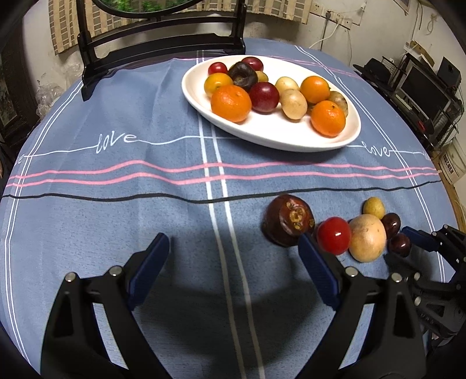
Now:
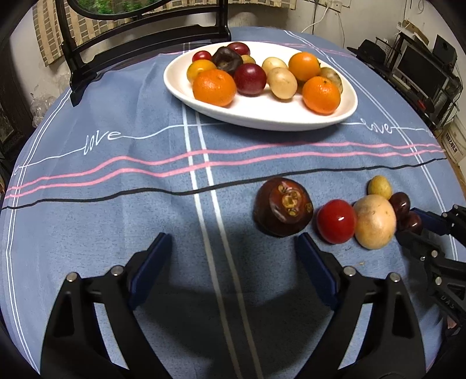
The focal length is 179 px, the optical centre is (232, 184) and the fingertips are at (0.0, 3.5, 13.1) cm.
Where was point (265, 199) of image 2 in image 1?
[275, 214]
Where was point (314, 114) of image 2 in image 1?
[320, 136]
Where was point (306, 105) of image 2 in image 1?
[314, 127]
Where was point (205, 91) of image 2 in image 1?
[224, 106]
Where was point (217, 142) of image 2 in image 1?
[231, 157]
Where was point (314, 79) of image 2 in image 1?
[324, 103]
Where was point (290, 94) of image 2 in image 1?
[300, 115]
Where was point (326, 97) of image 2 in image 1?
[333, 122]
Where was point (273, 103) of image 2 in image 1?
[284, 122]
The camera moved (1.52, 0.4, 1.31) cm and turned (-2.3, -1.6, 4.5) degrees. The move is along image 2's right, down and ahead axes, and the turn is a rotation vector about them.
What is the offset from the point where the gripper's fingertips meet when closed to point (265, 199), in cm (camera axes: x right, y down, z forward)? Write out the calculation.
Same point in image 1: (275, 214)
Lens distortion: small
With the camera's turn undone = (275, 214) rotated by (2.3, 1.6, -4.5) degrees = (282, 203)
Shift in x = 282 - 265 = 17 px
Pixels from centre = 282 - 232 = 50 px
Depth = (focal length * move right - pixels from centre * move ahead) / shift = (179 * 1.52 - 50 * 1.31) / 17 = (272.08 - 65.5) / 17 = 206.58 / 17 = 12.2 cm
Right of the camera = (x - centre x) * depth / focal length = (265 - 232) * 12.2 / 179 = 2.2 cm
Down from the camera = (y - centre y) * depth / focal length = (199 - 184) * 12.2 / 179 = 1.0 cm
Offset = (right, down, depth) - fingertips = (2.2, 1.0, 12.2) - (0.0, 3.5, 13.1) = (2.2, -2.5, -0.9) cm
Between the fingers? no
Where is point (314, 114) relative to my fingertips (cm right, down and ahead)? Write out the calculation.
Same point in image 1: (320, 136)
Lens distortion: too large to triangulate
Estimated depth ≈ 17.8 cm
Right of the camera ≈ 9.4 cm
Down from the camera ≈ -8.0 cm
Offset = (right, down, depth) - fingertips = (9.4, -8.0, 17.8) - (0.0, 3.5, 13.1) = (9.4, -11.5, 4.7) cm
Between the fingers? no
